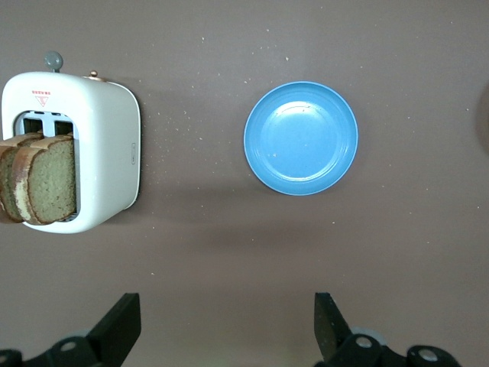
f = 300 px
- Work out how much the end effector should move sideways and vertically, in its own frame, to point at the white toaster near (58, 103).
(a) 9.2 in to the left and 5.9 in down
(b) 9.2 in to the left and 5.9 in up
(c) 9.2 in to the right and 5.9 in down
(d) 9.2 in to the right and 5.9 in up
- (b)
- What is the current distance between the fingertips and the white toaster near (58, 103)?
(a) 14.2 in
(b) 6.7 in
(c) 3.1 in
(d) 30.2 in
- (a)
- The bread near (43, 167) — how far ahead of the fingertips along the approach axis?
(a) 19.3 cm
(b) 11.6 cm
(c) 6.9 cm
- (a)
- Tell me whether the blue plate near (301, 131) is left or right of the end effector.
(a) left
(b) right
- (b)
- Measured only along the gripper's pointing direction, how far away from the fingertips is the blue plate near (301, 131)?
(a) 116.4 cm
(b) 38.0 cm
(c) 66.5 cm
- (b)
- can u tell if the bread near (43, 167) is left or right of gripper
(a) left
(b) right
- (a)
